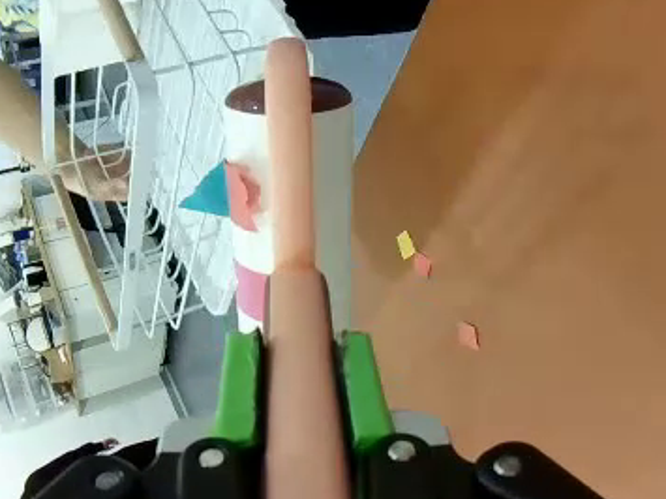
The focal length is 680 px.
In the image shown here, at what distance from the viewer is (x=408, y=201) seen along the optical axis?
2.153 feet

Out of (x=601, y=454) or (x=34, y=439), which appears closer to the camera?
(x=601, y=454)

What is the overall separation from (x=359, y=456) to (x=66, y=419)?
538.9 cm

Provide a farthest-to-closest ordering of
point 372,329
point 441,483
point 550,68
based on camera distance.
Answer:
point 372,329 > point 550,68 > point 441,483

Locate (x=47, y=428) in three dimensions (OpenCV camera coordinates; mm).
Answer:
(-2179, 1407, 4821)

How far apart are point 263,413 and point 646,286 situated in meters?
0.385

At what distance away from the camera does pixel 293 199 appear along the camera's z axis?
167 mm

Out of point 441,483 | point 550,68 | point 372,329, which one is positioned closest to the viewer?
point 441,483

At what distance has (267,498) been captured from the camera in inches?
4.28

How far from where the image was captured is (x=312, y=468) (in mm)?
112

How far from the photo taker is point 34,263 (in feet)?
14.791

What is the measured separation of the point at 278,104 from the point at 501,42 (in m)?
0.378

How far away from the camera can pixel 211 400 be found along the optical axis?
15.871 feet

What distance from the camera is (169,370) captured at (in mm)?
5701

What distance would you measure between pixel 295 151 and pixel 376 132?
1.703ft

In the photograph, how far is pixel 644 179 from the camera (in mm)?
415

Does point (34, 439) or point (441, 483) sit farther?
point (34, 439)

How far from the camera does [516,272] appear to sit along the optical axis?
0.547 m

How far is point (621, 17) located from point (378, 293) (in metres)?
0.428

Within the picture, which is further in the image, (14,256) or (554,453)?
(14,256)

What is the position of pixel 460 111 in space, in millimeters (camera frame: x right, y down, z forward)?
(107, -114, 555)

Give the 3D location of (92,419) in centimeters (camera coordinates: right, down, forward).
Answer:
(-190.1, 137.5, 510.4)

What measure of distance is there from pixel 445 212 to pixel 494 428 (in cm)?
21.2
